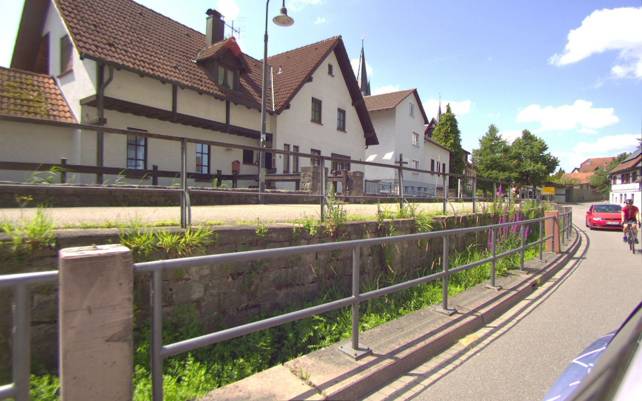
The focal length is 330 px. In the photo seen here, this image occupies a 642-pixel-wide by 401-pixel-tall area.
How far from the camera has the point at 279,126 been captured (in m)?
15.9

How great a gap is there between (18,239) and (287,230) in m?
2.51

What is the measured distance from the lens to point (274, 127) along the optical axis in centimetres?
1576

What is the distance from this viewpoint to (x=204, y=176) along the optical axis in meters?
12.4

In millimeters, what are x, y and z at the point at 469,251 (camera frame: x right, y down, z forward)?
(3581, 1246, 7784)

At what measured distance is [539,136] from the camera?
69.6 metres

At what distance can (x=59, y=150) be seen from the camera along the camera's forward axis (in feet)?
35.5

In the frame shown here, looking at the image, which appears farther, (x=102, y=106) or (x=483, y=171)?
(x=483, y=171)

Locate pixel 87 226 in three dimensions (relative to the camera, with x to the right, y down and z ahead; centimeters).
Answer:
(-222, 28, 322)

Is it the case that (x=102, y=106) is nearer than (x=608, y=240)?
Yes

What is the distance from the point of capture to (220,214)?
468 centimetres

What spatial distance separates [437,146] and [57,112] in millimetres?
38080

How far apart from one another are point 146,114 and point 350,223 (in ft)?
33.9

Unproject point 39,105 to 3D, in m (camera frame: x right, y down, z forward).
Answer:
(-8.70, -2.76, 10.43)

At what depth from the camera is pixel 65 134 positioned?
35.8 ft

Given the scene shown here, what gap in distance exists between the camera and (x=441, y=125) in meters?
47.5

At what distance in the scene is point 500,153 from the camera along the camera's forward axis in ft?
212

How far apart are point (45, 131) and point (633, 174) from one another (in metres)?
58.1

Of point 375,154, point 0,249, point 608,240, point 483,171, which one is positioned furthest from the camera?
point 483,171

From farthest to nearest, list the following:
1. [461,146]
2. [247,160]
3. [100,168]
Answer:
1. [461,146]
2. [247,160]
3. [100,168]

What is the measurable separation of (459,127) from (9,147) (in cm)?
4892

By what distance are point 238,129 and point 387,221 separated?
1039cm
